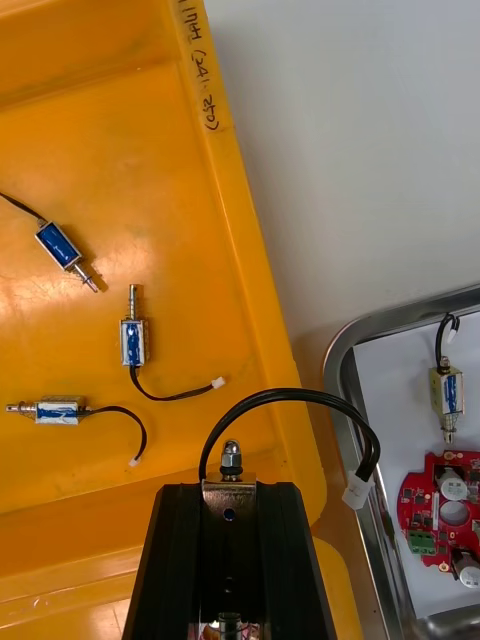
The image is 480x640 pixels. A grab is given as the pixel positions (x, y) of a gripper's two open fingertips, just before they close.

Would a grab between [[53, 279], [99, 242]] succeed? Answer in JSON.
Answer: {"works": true}

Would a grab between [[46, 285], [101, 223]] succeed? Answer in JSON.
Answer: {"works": true}

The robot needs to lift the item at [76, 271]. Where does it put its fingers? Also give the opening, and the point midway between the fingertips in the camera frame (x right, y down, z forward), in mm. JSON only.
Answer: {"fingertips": [[54, 276], [96, 241]], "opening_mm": 38, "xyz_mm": [-103, -34, 260]}

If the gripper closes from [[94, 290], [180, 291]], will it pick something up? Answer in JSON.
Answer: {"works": false, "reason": "blocked"}

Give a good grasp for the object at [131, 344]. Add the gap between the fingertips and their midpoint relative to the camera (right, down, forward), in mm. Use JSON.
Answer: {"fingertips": [[108, 347], [167, 340]], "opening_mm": 40, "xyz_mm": [-62, 23, 265]}

